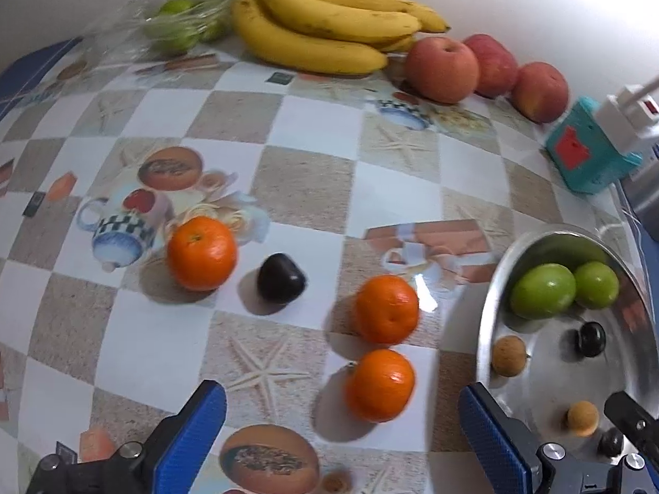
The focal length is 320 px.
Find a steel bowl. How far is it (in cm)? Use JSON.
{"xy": [556, 377], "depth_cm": 19.0}
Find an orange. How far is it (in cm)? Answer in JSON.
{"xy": [201, 247], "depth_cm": 14.7}
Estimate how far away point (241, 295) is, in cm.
17.4
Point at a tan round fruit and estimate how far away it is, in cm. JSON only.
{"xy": [509, 356], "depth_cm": 16.7}
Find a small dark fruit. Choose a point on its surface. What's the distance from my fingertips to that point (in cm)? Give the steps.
Where the fingertips would meet: at (338, 377), depth ≈ 13.1 cm
Small dark fruit: at (282, 280), depth ≈ 16.2 cm
Forward = object depth - fingertip depth = 16.2 - 13.1 = 3.1 cm
Right of the fingertips ≈ -2.8 cm
Down from the fingertips ≈ -4.1 cm
Straight-line distance = √(forward² + right² + down²) = √(3.1² + (-2.8)² + (-4.1)²) = 5.9 cm
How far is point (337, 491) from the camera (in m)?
0.15
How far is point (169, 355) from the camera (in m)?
0.16
